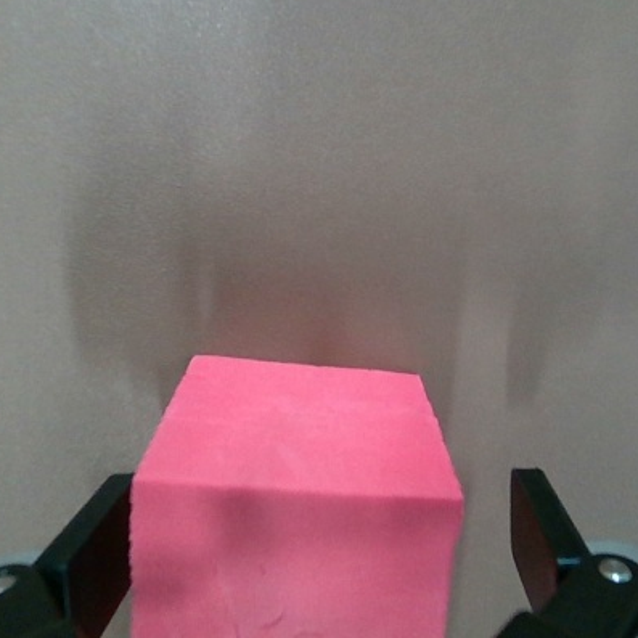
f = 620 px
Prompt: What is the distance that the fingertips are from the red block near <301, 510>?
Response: Measured at the fingertips, my distance to the red block near <301, 510> is 5.9 centimeters.

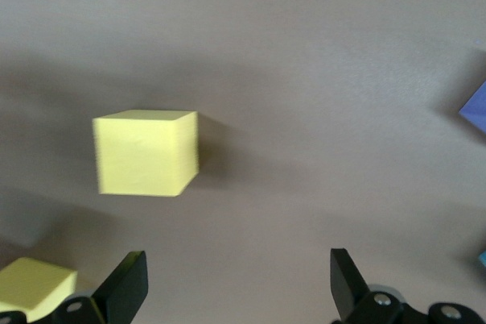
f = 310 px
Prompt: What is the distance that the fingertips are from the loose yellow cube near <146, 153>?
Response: Measured at the fingertips, my distance to the loose yellow cube near <146, 153> is 11.9 centimeters.

